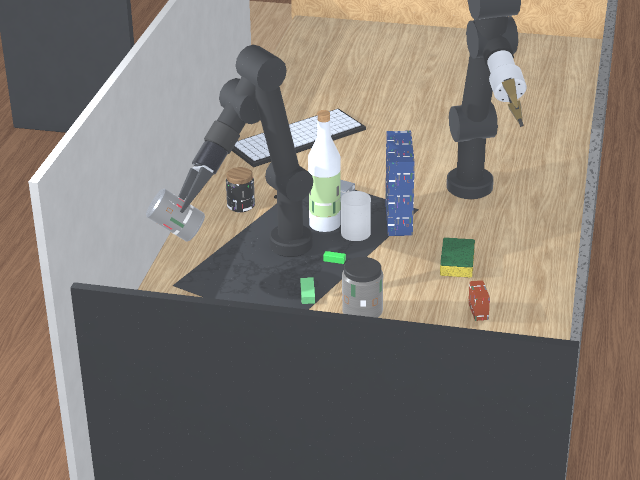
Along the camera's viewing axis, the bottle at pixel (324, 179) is 3.38 meters out.
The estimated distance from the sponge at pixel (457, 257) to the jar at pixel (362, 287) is 0.31 meters.
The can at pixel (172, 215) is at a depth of 3.11 meters.
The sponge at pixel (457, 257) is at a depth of 3.29 meters.
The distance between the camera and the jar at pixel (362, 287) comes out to 3.09 meters.
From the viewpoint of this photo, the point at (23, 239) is 4.68 meters away.
